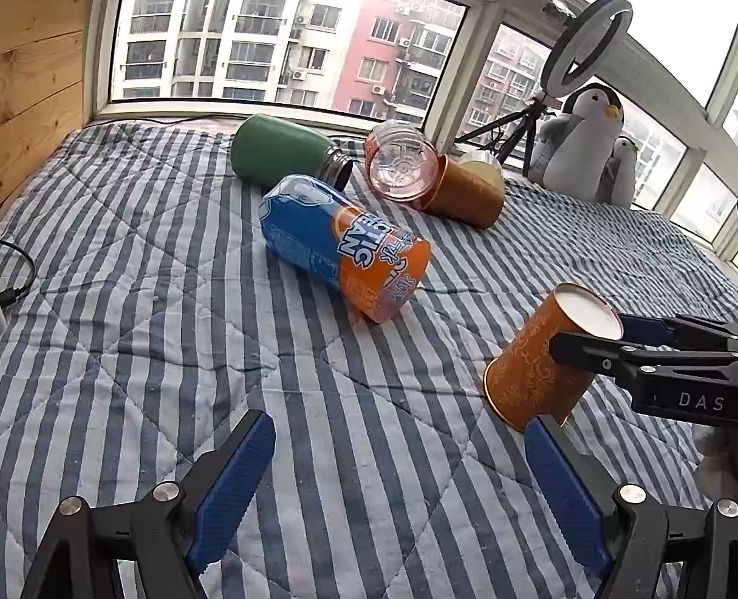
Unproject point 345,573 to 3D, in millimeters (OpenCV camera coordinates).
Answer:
(-13, 125, 138)

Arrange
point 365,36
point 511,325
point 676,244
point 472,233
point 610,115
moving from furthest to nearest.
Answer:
point 676,244
point 610,115
point 365,36
point 472,233
point 511,325

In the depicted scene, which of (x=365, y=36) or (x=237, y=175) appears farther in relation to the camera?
(x=365, y=36)

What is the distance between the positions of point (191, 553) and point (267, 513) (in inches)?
4.28

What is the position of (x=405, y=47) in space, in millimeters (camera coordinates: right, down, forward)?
(58, -475, 586)

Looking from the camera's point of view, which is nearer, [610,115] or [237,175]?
[237,175]

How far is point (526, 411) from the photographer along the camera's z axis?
0.712 feet

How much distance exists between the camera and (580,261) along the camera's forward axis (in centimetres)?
46.7

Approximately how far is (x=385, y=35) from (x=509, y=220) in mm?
417

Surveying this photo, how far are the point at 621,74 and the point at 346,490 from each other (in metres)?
0.967

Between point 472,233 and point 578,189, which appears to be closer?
point 472,233

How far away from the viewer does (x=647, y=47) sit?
1.938 feet

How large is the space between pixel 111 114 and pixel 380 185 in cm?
53.1

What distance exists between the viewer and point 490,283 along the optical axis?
353mm

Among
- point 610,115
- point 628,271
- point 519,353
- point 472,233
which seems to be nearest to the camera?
point 519,353

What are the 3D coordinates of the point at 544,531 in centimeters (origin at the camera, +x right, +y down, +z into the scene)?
(9.9, 13.5, 16.9)

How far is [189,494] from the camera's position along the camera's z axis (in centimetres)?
7.1

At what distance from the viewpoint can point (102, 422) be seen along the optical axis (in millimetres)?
156

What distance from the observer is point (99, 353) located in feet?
0.609

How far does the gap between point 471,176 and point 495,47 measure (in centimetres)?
42.5

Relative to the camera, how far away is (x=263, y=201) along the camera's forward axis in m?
0.272

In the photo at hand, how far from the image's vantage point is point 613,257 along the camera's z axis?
1.719ft

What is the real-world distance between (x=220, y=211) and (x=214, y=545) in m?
0.313
